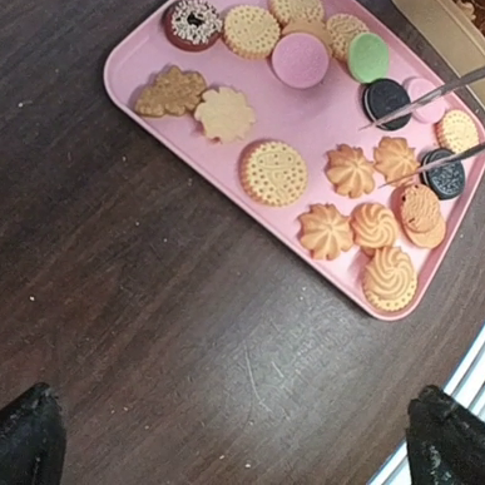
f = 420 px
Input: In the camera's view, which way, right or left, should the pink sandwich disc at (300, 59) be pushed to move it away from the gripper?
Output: Right
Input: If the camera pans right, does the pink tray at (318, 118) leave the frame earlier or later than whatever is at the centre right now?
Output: Later
